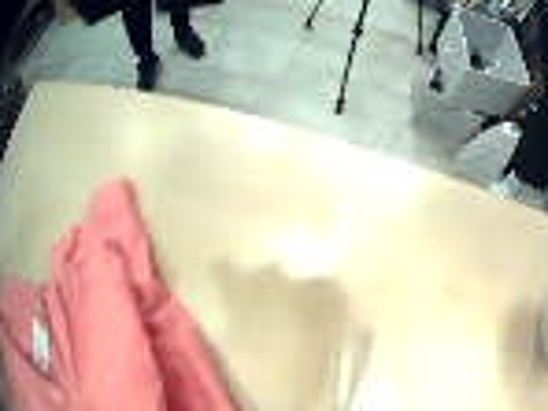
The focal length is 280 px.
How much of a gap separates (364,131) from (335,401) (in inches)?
42.23

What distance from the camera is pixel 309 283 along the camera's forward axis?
0.852 feet

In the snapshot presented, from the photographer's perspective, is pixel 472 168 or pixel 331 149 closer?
pixel 331 149

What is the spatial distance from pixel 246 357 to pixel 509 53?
1320 millimetres

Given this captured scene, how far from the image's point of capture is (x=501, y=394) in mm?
174

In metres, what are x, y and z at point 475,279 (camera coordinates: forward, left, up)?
(0.224, -0.193, -0.076)

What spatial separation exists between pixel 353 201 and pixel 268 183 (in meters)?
0.09

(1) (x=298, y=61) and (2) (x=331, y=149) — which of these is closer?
(2) (x=331, y=149)

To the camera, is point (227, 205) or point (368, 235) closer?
point (368, 235)

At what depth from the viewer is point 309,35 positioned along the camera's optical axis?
4.658 ft

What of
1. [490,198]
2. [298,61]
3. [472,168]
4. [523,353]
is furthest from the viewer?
[298,61]

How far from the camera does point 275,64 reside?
135.2cm

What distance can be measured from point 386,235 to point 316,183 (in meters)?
0.09

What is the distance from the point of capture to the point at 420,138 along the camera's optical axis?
42.30 inches

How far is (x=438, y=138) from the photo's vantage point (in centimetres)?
106.0

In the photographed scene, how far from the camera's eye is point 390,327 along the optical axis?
0.751ft

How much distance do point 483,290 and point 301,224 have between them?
198 mm

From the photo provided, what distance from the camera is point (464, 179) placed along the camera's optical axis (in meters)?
0.88

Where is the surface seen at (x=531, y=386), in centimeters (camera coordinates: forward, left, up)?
(16.4, -23.6, -20.0)

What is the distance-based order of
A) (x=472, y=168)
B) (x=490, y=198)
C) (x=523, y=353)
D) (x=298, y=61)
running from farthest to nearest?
(x=298, y=61) > (x=472, y=168) > (x=490, y=198) > (x=523, y=353)

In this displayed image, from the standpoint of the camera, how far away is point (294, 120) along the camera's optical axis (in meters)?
1.20

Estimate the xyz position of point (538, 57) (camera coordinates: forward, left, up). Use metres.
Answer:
(0.651, -0.849, 0.626)

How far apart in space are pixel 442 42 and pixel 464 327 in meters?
1.23
